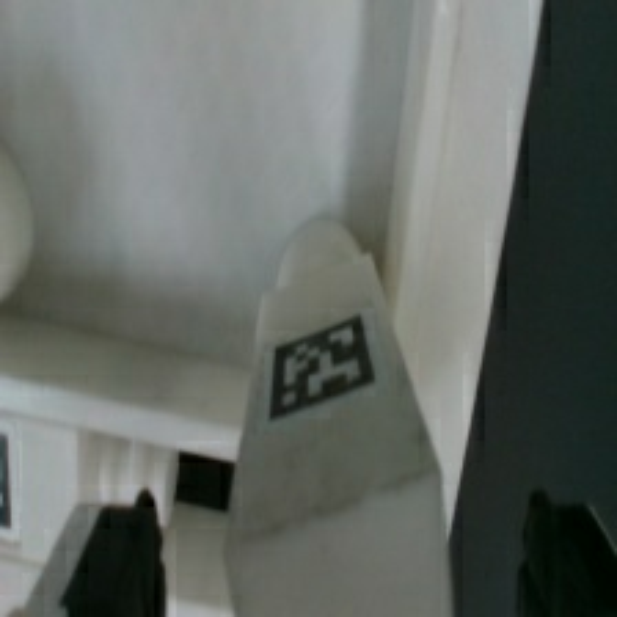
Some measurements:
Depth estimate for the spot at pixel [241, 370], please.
15.7 centimeters
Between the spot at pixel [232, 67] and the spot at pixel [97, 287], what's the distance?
6.4 centimeters
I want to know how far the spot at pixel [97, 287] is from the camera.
15.2 centimeters
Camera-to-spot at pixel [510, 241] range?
15.2 centimeters
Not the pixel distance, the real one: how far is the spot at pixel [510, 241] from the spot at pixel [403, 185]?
4.9 centimeters
